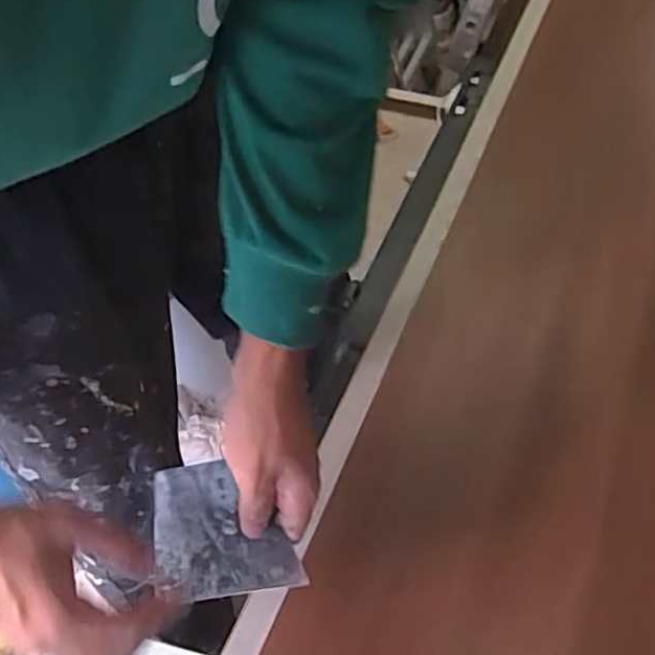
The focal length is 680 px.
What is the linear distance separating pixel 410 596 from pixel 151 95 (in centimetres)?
38.9

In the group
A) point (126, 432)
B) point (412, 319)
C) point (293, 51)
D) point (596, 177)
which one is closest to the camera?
point (293, 51)

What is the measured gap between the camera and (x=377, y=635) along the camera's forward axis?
487 millimetres

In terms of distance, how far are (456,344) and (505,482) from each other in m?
0.150

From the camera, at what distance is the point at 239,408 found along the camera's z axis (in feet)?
1.373

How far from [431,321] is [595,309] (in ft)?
0.521

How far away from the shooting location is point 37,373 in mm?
506

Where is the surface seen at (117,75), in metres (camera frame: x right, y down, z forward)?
(-0.093, -0.108, 0.331)

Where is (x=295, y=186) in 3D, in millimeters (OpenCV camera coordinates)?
(-16, -72, 388)

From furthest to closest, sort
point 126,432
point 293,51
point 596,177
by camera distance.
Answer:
1. point 596,177
2. point 126,432
3. point 293,51

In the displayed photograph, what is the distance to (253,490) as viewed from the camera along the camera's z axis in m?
0.421

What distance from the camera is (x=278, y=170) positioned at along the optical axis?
385 millimetres

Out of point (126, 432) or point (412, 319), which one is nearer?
point (126, 432)

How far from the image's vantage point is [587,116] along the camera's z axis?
2.889ft

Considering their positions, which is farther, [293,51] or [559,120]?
[559,120]

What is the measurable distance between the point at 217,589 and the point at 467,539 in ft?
0.683

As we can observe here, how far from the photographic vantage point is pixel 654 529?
1.579 feet

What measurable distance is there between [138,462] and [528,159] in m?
0.558

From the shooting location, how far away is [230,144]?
411mm

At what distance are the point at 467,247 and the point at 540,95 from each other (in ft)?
0.976

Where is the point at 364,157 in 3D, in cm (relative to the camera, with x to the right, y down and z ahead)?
(2.3, -9.4, 41.6)

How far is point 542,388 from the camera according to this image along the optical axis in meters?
0.603

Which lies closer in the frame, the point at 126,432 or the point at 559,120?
the point at 126,432
